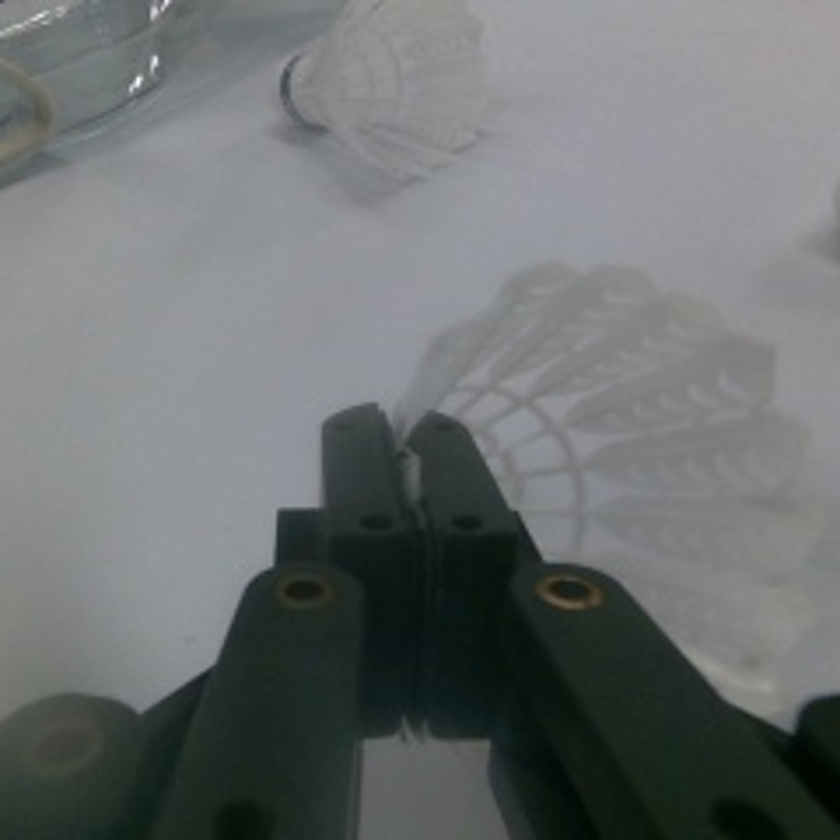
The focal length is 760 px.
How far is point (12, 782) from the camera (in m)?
0.052
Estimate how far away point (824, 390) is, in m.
0.160
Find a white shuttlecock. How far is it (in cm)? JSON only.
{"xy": [386, 78], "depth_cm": 27.0}
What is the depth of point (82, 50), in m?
0.405
